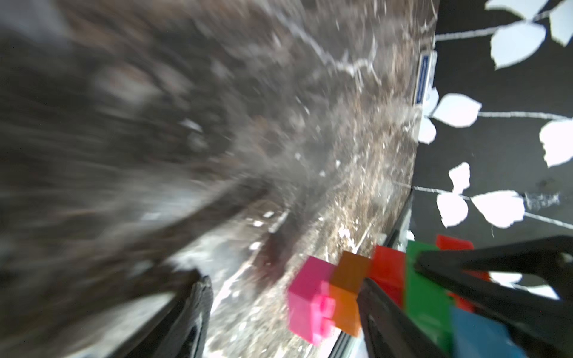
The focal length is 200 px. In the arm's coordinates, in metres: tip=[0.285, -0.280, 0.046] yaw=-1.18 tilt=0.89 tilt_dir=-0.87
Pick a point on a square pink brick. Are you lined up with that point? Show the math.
Square pink brick: pixel (309, 296)
Spot straight below the gripper: (240, 259)
Error right in the picture ≈ 0.020 m
Error up in the picture ≈ -0.018 m
Picture right, in the arm's axes = (cos(yaw), sin(yaw)) = (cos(-1.18), sin(-1.18)) = (0.381, -0.925)
Picture up, in the arm's axes = (-sin(yaw), cos(yaw)) = (0.925, 0.381)
Move = error right × picture right + error up × picture up = 0.020 × (0.381, -0.925) + (-0.018) × (0.925, 0.381) = (-0.009, -0.025) m
Target = tip + move = (0.285, -0.280) + (-0.009, -0.025) = (0.276, -0.305) m
Distance to move = √((-0.009)² + (-0.025)²) = 0.027 m
Lined up (within 0.02 m)? 0.027 ≥ 0.02, so no
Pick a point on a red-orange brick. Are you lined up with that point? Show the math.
Red-orange brick: pixel (388, 273)
Spot straight below the gripper: (240, 259)
Error right in the picture ≈ 0.058 m
Error up in the picture ≈ -0.011 m
Picture right, in the arm's axes = (cos(yaw), sin(yaw)) = (cos(-1.18), sin(-1.18)) = (0.381, -0.925)
Picture up, in the arm's axes = (-sin(yaw), cos(yaw)) = (0.925, 0.381)
Move = error right × picture right + error up × picture up = 0.058 × (0.381, -0.925) + (-0.011) × (0.925, 0.381) = (0.012, -0.058) m
Target = tip + move = (0.285, -0.280) + (0.012, -0.058) = (0.297, -0.338) m
Distance to move = √(0.012² + (-0.058)²) = 0.059 m
Lined up (within 0.02 m)? 0.059 ≥ 0.02, so no
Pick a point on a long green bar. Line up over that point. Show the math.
Long green bar: pixel (425, 292)
Spot straight below the gripper: (240, 259)
Error right in the picture ≈ 0.057 m
Error up in the picture ≈ -0.012 m
Picture right, in the arm's axes = (cos(yaw), sin(yaw)) = (cos(-1.18), sin(-1.18)) = (0.381, -0.925)
Picture up, in the arm's axes = (-sin(yaw), cos(yaw)) = (0.925, 0.381)
Move = error right × picture right + error up × picture up = 0.057 × (0.381, -0.925) + (-0.012) × (0.925, 0.381) = (0.011, -0.057) m
Target = tip + move = (0.285, -0.280) + (0.011, -0.057) = (0.296, -0.337) m
Distance to move = √(0.011² + (-0.057)²) = 0.058 m
Lined up to begin with (within 0.02 m)? 0.058 ≥ 0.02, so no
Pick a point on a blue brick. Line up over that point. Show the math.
Blue brick: pixel (477, 335)
Spot straight below the gripper: (240, 259)
Error right in the picture ≈ 0.046 m
Error up in the picture ≈ -0.012 m
Picture right, in the arm's axes = (cos(yaw), sin(yaw)) = (cos(-1.18), sin(-1.18)) = (0.381, -0.925)
Picture up, in the arm's axes = (-sin(yaw), cos(yaw)) = (0.925, 0.381)
Move = error right × picture right + error up × picture up = 0.046 × (0.381, -0.925) + (-0.012) × (0.925, 0.381) = (0.006, -0.047) m
Target = tip + move = (0.285, -0.280) + (0.006, -0.047) = (0.291, -0.327) m
Distance to move = √(0.006² + (-0.047)²) = 0.047 m
Lined up to begin with (within 0.02 m)? 0.047 ≥ 0.02, so no
